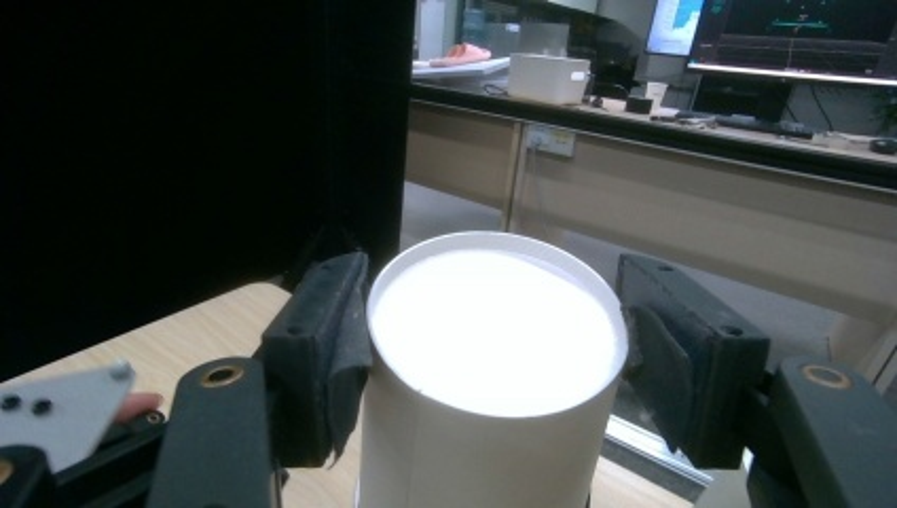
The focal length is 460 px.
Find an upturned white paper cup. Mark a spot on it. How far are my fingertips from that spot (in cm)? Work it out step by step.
Where the fingertips would meet: at (484, 281), depth ≈ 11.2 cm
Upturned white paper cup: at (491, 350), depth ≈ 8.6 cm
Ahead = object depth - fingertip depth = 8.6 - 11.2 = -2.6 cm
Right of the fingertips ≈ -0.1 cm
Down from the fingertips ≈ 1.1 cm
Total distance = √(ahead² + right² + down²) = √((-2.6)² + (-0.1)² + 1.1²) = 2.8 cm
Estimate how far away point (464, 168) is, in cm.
186.4
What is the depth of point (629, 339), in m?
0.090
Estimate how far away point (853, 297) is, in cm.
123.9
